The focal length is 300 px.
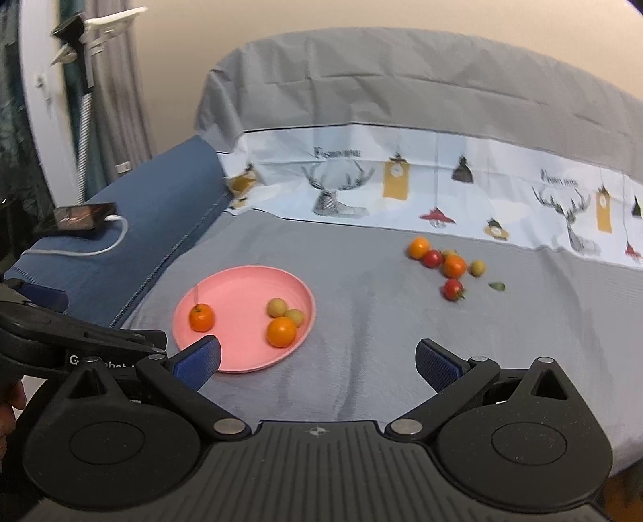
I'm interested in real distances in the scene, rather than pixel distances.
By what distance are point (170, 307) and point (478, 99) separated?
804 mm

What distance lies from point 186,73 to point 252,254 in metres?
0.79

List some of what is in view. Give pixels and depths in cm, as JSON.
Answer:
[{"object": "phone", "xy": [82, 217], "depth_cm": 35.1}, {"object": "deer-print sheet", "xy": [402, 189], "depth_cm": 68.9}, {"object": "blue blanket", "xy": [161, 217], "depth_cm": 47.7}, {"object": "stem", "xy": [196, 296], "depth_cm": 43.6}, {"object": "small green leaf", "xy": [498, 286], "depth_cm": 44.5}, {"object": "pink plate", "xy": [240, 354], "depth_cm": 36.7}]

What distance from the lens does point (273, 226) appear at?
61.9 cm

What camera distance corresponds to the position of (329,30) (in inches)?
22.97

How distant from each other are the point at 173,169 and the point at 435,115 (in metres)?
0.61

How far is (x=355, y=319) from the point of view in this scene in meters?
0.41

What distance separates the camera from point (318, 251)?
1.801 feet

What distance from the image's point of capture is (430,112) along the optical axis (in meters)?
0.62

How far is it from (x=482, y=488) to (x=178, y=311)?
16.98 inches

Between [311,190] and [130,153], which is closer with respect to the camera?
[311,190]

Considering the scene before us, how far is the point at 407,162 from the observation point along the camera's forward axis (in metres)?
0.68

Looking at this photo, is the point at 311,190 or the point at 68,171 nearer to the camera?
the point at 311,190

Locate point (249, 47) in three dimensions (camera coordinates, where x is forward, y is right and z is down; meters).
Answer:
(0.623, -0.182, -0.589)

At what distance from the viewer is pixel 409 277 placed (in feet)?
1.58

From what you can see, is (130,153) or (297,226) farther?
(130,153)

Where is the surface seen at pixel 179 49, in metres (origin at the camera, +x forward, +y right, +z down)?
(0.755, -0.483, -0.769)

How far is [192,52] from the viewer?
0.76 metres
